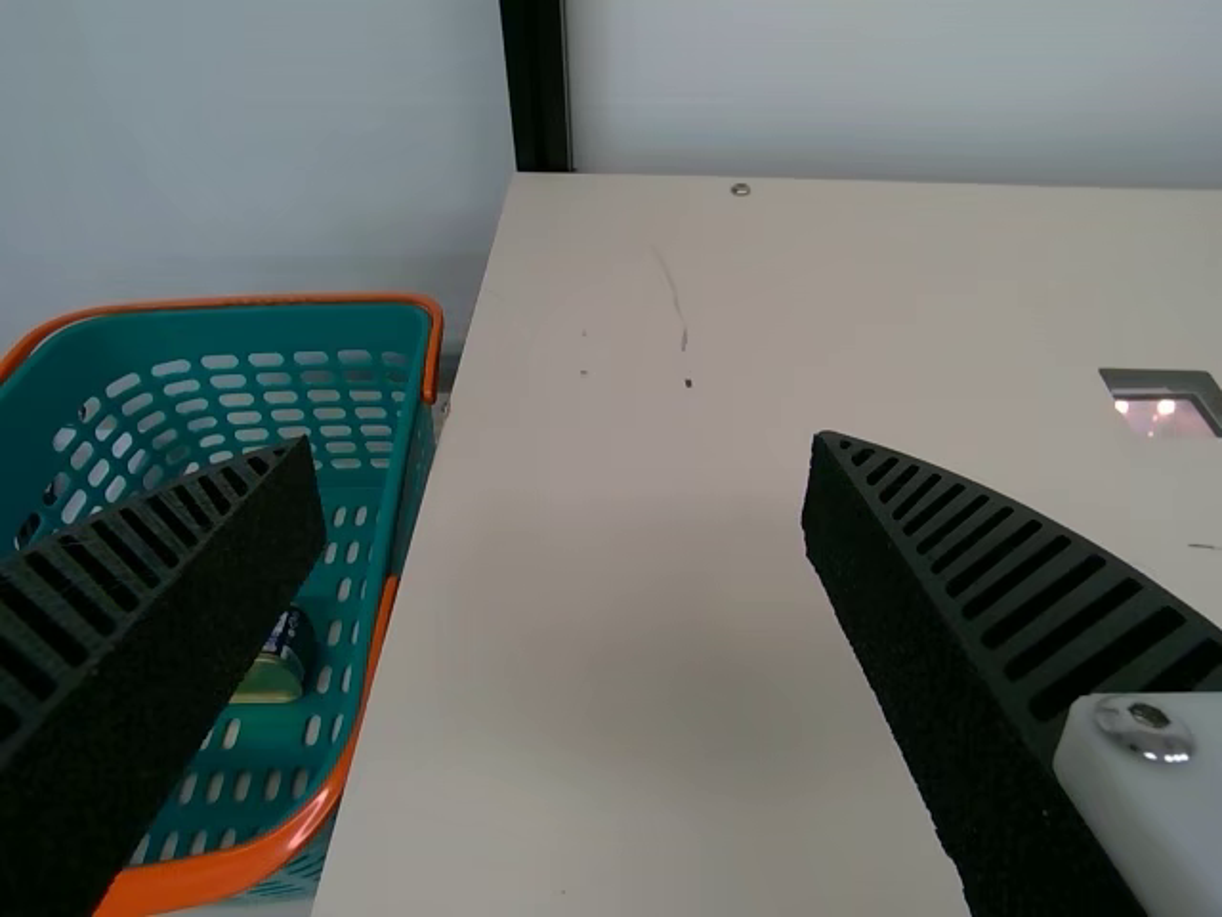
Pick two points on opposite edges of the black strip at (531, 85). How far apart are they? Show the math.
Real span ≈ 4.0 cm
Edges: (509, 88), (566, 83)
Apparent span = √((566 - 509)² + (88 - 83)²) = 57 px
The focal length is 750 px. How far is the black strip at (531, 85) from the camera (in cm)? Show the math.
Depth = focal length × real span / apparent span = 750 × 4.0 / 57 = 52.6 cm
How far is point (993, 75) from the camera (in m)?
0.525
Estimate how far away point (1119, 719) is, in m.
0.063
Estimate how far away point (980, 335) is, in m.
0.433
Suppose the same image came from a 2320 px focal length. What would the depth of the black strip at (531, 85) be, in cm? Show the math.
Depth = focal length × real span / apparent span = 2320 × 4.0 / 57 = 162.8 cm
